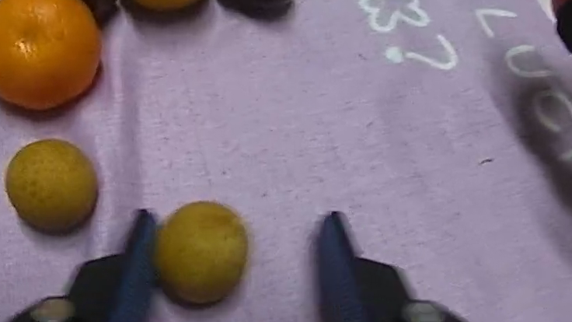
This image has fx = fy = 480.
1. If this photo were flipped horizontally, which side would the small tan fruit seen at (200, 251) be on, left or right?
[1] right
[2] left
1
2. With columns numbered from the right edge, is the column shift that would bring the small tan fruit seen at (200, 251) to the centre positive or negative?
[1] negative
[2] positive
1
